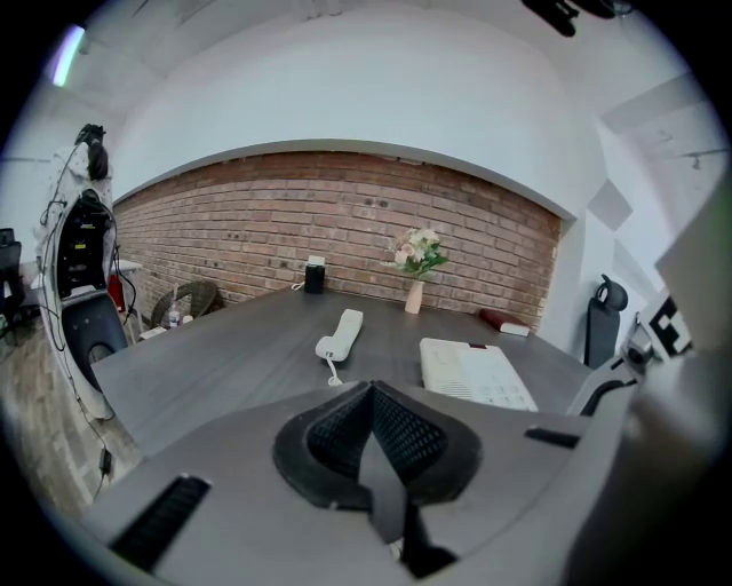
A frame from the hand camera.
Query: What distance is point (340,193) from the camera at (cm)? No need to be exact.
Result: 74 cm.
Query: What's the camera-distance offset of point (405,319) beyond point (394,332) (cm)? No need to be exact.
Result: 12 cm.
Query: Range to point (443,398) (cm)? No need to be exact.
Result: 8 cm.
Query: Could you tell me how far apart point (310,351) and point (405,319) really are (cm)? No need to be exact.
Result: 36 cm.
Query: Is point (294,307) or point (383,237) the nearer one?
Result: Point (294,307).
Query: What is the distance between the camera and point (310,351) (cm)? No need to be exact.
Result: 31 cm.
